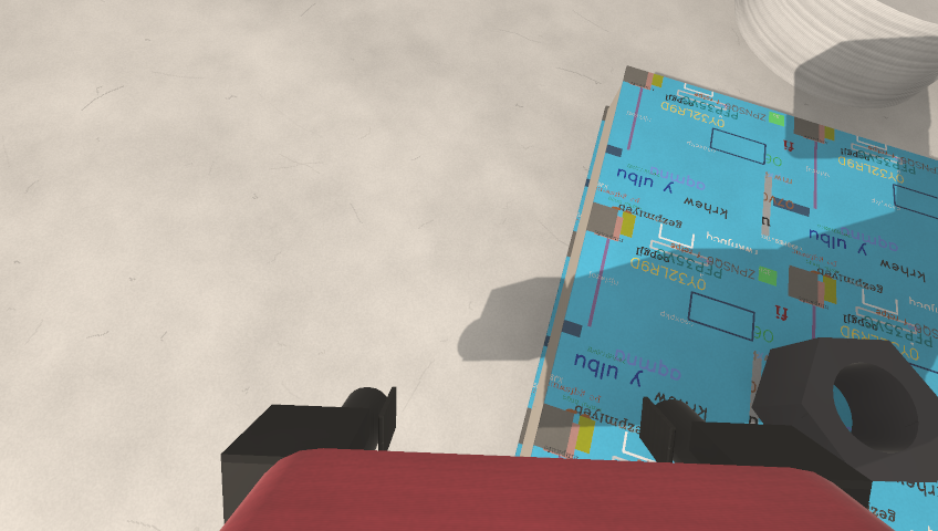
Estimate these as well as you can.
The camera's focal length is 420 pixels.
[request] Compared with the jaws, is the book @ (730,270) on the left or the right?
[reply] Pretty sure it's right.
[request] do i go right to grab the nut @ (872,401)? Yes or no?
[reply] yes
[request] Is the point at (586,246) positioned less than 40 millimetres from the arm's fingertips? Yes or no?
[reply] no
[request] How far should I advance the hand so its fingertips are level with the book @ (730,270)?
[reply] Around 3.8 centimetres forward.
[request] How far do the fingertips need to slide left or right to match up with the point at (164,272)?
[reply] 13.4 centimetres left, more or less.
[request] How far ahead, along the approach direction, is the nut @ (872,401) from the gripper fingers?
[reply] Around 1.1 centimetres forward.
